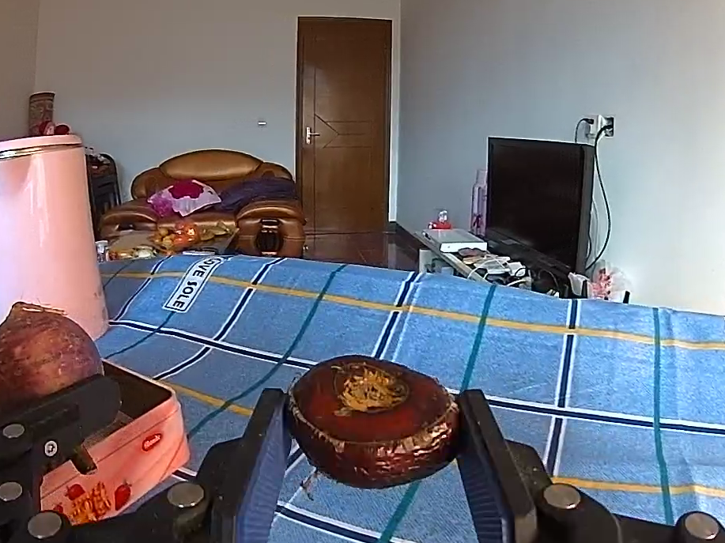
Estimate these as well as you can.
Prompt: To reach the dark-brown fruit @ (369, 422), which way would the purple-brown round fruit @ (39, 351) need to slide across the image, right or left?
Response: right

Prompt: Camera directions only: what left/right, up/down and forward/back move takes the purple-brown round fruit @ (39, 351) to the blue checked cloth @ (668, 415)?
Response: right 33.6 centimetres, down 8.1 centimetres, forward 17.7 centimetres

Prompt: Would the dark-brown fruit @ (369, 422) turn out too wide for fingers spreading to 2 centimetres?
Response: yes

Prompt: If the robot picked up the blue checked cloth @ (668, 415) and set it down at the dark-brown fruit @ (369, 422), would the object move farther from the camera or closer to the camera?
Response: closer

